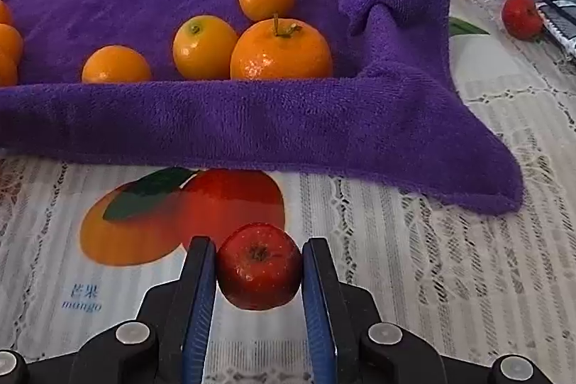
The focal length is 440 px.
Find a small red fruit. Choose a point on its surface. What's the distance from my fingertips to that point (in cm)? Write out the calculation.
Where the fingertips would meet: pixel (262, 260), depth ≈ 12.9 cm
Small red fruit: pixel (259, 275), depth ≈ 10.4 cm
Ahead = object depth - fingertip depth = 10.4 - 12.9 = -2.5 cm
Right of the fingertips ≈ -0.1 cm
Down from the fingertips ≈ -0.3 cm
Total distance = √(ahead² + right² + down²) = √((-2.5)² + (-0.1)² + (-0.3)²) = 2.5 cm
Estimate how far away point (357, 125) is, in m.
0.159
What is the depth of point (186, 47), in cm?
19.2
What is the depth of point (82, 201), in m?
0.177
